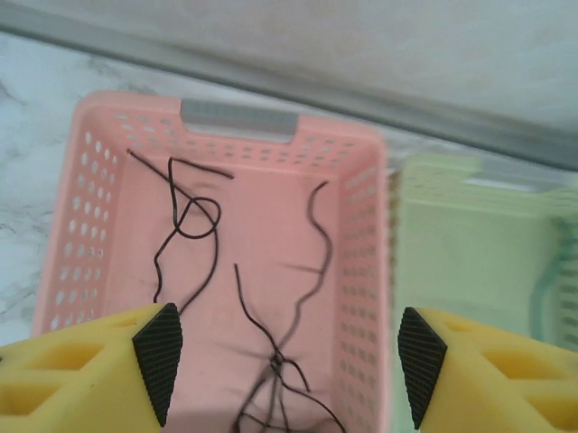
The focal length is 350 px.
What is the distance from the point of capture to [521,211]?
1.125 ft

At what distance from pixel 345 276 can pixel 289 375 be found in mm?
94

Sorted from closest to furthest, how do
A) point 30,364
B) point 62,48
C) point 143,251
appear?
point 30,364 < point 143,251 < point 62,48

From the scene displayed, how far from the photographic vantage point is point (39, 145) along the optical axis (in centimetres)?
29.3

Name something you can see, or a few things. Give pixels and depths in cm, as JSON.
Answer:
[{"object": "pink perforated plastic basket", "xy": [82, 207], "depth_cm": 22.9}]

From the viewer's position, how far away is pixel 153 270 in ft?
0.941

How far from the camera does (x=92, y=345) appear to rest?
72mm

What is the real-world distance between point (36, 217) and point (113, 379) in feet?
0.918

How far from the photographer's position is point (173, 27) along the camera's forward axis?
1.020ft

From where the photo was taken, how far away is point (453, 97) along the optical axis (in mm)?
341

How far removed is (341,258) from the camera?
0.303 meters

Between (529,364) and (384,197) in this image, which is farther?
(384,197)

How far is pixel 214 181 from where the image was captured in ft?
1.009

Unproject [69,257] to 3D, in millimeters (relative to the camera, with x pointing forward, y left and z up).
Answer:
(218, 137, -26)

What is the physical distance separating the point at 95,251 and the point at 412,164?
0.238m

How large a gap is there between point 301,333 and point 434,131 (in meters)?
0.243

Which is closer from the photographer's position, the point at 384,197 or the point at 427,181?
the point at 384,197

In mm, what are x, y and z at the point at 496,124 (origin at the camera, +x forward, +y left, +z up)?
(372, -223, 97)
